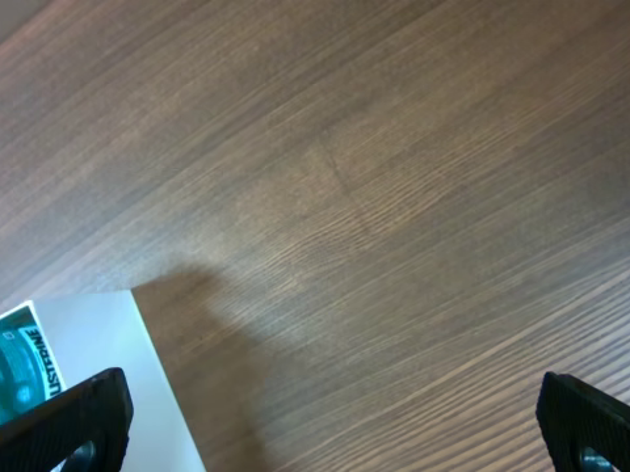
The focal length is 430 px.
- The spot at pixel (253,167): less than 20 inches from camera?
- Yes
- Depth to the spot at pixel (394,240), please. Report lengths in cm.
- 34.8 centimetres.
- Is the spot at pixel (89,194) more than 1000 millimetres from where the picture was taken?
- No
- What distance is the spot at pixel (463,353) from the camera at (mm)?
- I'd estimate 330 millimetres.
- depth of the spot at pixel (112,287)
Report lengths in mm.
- 414 millimetres from the camera.
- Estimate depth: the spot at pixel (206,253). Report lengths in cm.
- I'd estimate 39.1 centimetres.
